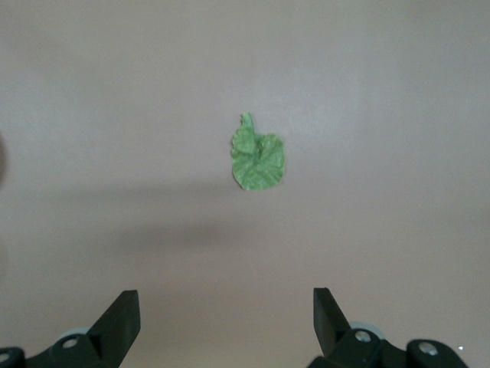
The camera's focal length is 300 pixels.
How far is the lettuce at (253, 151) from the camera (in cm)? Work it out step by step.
Actual size ≈ 10.1 cm
Edge pixels: (231, 151), (284, 151)
Size in the image = 284 - 231 = 53 px
Depth = focal length * actual size / size in the image = 300 * 10.1 / 53 = 57.2 cm
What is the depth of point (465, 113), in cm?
55.8
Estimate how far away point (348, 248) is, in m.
0.591
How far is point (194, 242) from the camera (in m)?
0.590
